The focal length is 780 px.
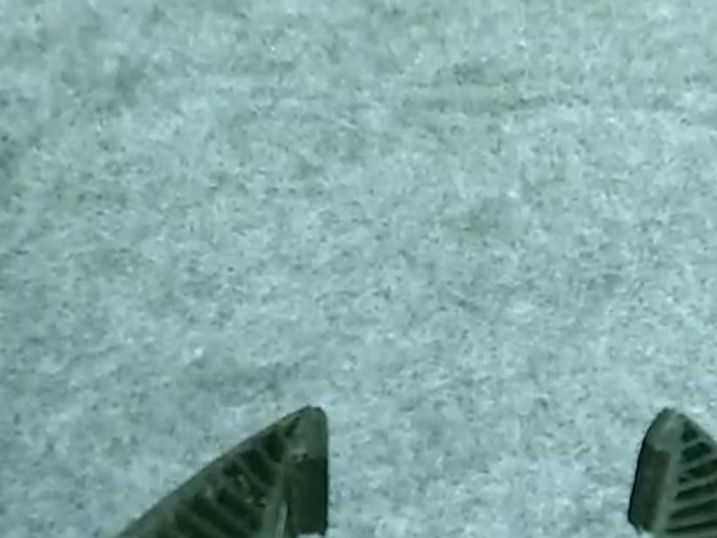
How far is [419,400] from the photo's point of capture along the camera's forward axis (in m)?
0.156

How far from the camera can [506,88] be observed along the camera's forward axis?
17.4cm

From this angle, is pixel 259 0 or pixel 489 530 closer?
pixel 489 530

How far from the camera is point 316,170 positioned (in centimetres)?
16.6

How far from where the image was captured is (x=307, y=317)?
0.158 m

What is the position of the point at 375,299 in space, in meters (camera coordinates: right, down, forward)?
(0.004, 0.006, 0.160)

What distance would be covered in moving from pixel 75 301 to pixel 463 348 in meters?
0.077

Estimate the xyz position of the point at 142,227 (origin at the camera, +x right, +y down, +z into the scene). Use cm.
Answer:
(-4.3, -0.8, 15.9)

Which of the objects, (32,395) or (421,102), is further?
(421,102)

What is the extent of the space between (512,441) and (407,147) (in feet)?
0.213

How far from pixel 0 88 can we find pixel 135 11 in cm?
3.2

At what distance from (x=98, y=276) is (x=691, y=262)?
124 millimetres

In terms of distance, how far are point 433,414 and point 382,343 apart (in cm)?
1.7

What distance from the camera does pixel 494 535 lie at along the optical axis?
0.496 ft

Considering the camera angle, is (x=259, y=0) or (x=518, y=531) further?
(x=259, y=0)

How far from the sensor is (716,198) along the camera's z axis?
172mm

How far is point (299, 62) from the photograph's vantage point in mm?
171

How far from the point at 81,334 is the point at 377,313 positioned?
0.189ft

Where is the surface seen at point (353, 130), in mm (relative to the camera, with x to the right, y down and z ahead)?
(-1, -30, 169)

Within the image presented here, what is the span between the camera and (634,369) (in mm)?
162

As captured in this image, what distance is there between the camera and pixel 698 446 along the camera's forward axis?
0.360ft
